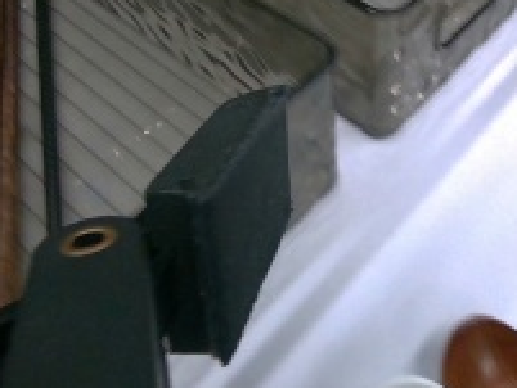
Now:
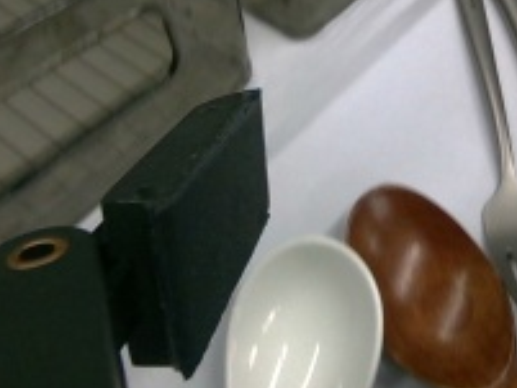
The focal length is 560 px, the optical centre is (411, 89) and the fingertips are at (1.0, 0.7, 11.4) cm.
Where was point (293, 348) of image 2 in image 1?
out of view
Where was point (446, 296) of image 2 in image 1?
out of view
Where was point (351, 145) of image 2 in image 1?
[435, 258]
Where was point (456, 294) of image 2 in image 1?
out of view
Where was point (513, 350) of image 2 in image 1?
out of view
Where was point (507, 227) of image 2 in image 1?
out of view
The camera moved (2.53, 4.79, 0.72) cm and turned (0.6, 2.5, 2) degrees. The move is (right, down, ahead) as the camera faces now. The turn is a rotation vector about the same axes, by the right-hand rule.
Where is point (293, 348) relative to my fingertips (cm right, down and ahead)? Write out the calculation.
In image 1: out of view, so can't triangulate
Depth by eye ≈ 16.4 cm
Right of the camera = (x - centre x) × depth / focal length = (293 - 411) × 16.4 / 560 = -3.5 cm
Down from the camera = (y - centre y) × depth / focal length = (348 - 89) × 16.4 / 560 = 7.6 cm
From the fingertips = (right, down, depth) - fingertips = (-3.5, 7.6, 16.4) - (1.0, 0.7, 11.4) = (-4.5, 6.9, 5.0) cm
Between the fingers? no
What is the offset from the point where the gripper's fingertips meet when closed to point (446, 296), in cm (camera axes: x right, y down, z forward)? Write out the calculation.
In image 1: out of view, so can't triangulate
Depth by eye ≈ 16.5 cm
Right of the camera = (x - centre x) × depth / focal length = (446 - 411) × 16.5 / 560 = 1.0 cm
Down from the camera = (y - centre y) × depth / focal length = (296 - 89) × 16.5 / 560 = 6.1 cm
From the fingertips = (right, down, depth) - fingertips = (1.0, 6.1, 16.5) - (1.0, 0.7, 11.4) = (0.0, 5.4, 5.1) cm
Between the fingers? no
